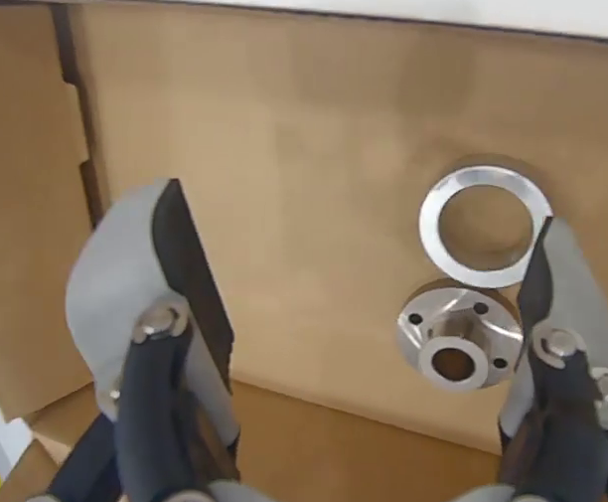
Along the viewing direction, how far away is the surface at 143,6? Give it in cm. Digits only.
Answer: 19
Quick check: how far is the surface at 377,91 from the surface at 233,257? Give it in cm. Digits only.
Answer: 11
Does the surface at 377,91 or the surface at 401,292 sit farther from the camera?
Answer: surface at 401,292
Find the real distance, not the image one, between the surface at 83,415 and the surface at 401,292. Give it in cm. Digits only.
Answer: 18
